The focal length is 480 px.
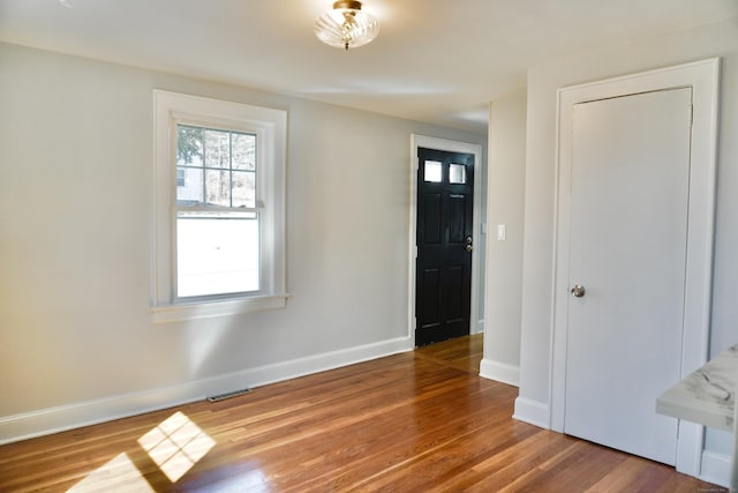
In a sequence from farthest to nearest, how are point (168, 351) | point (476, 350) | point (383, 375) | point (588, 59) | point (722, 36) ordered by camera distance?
1. point (476, 350)
2. point (383, 375)
3. point (168, 351)
4. point (588, 59)
5. point (722, 36)

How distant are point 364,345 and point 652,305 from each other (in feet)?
8.21

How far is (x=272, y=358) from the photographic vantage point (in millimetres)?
3809

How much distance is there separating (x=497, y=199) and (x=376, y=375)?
1.77m

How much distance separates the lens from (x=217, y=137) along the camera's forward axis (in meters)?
3.51

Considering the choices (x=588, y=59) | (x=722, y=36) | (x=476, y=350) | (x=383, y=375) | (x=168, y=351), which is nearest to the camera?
(x=722, y=36)

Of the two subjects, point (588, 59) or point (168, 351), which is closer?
point (588, 59)

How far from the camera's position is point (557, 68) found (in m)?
2.90

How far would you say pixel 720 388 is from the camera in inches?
44.6

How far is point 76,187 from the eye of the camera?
291cm

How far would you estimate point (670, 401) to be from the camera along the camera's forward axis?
1067 millimetres

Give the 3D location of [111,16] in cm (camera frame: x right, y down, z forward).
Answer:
(-126, -112, 233)

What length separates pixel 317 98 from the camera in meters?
3.89

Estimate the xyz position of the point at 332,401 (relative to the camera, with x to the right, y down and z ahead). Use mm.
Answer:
(-260, 1107, 3422)

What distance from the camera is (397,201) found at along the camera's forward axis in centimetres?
461

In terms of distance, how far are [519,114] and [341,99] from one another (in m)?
1.42

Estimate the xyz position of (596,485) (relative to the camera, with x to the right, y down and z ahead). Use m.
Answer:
(1.11, 1.16, 2.33)

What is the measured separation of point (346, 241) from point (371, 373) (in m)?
1.15

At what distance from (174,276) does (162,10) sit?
175cm

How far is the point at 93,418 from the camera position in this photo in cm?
298

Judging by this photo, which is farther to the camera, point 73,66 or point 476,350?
point 476,350

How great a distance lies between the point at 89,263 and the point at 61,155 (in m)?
0.67

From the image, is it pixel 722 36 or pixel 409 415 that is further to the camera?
pixel 409 415
